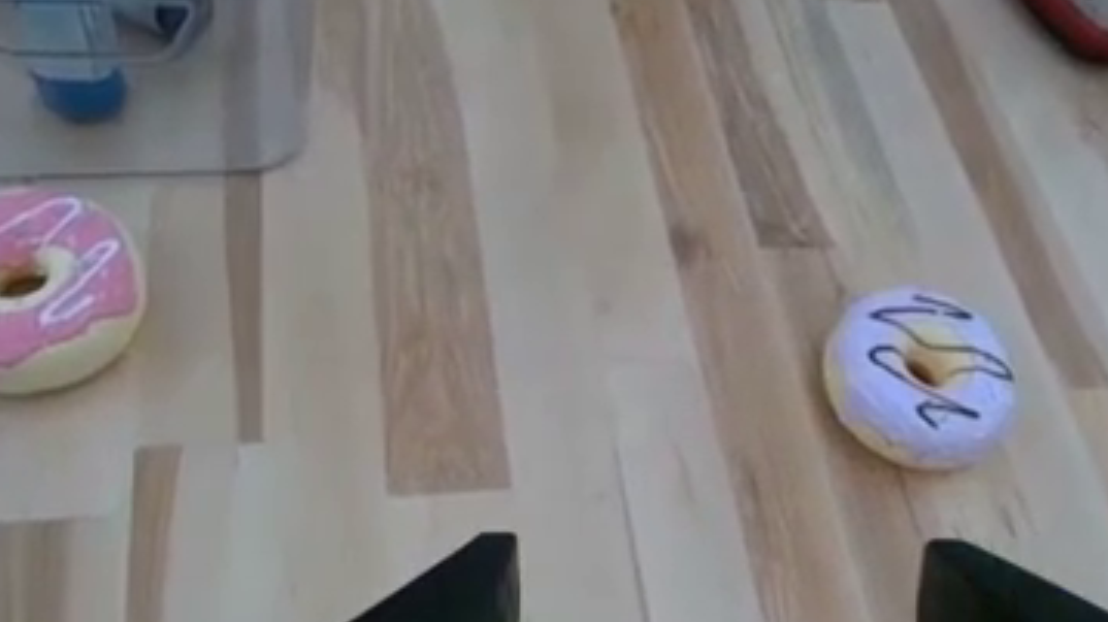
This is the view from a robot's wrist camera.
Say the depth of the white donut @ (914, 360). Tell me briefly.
The camera sees the white donut @ (914, 360) at a depth of 430 mm.

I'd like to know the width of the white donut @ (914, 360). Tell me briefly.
The white donut @ (914, 360) is approximately 80 mm in width.

